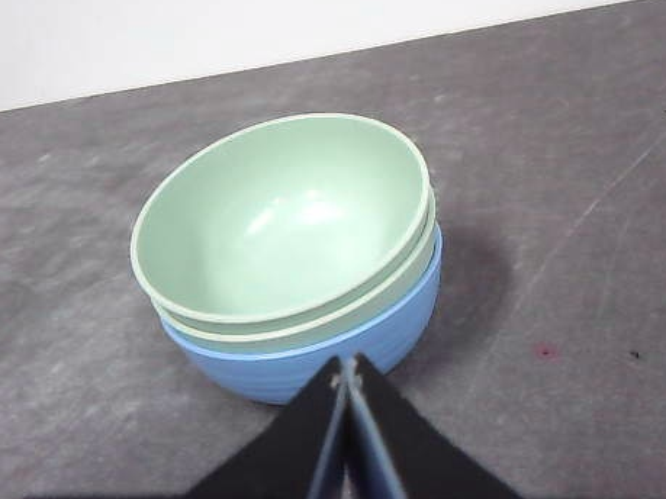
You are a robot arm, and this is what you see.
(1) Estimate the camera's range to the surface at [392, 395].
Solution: Looks like 11.0 centimetres.
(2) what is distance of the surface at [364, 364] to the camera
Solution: Approximately 12.5 centimetres.
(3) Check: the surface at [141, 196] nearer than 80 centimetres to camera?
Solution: yes
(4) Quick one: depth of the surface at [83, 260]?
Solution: 48.3 centimetres.
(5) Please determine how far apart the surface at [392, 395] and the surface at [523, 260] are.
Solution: Around 26.6 centimetres, point to point.
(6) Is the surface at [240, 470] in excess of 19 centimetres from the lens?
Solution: no
